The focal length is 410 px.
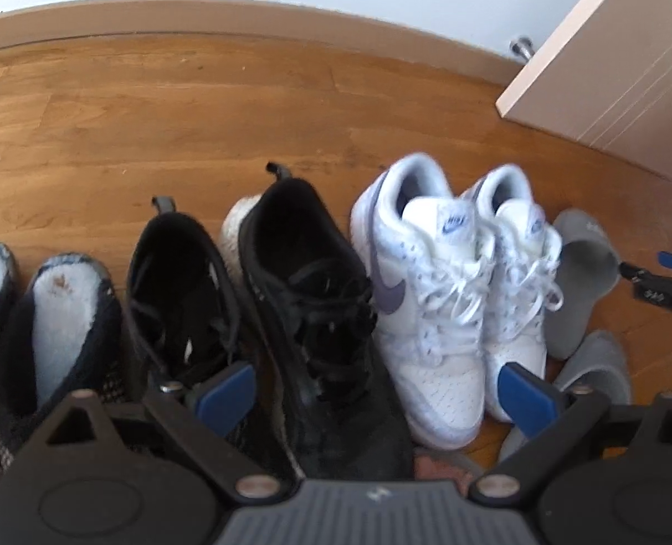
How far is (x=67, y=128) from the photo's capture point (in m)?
0.36

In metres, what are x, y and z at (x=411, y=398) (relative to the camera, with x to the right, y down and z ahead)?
(0.057, 0.098, 0.308)

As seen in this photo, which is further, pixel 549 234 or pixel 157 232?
pixel 549 234

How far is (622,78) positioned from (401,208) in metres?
0.48

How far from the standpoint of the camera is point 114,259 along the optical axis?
32.1 cm

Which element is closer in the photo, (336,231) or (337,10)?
(336,231)

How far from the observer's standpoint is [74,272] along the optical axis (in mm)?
272

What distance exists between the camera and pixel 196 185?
0.38 meters

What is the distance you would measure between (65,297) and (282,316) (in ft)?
0.57

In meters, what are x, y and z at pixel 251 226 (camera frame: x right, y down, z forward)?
(-0.057, -0.030, 0.271)

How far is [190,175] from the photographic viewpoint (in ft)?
1.24

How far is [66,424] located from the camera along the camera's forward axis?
77 millimetres

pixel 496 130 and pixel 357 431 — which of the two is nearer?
pixel 357 431

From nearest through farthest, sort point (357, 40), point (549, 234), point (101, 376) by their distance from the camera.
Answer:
point (101, 376) → point (549, 234) → point (357, 40)

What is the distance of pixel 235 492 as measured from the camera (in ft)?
0.20

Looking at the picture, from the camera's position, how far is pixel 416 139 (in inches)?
19.32

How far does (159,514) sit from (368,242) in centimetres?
31.5

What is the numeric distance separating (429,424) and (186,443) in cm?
26.3

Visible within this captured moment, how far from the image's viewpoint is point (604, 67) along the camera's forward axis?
1.522 ft

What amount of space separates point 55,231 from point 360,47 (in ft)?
1.52

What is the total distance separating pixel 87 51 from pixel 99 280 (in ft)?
1.17

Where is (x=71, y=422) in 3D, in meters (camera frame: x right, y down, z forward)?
(-0.064, 0.035, 0.079)

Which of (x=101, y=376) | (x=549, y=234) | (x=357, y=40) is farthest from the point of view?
(x=357, y=40)
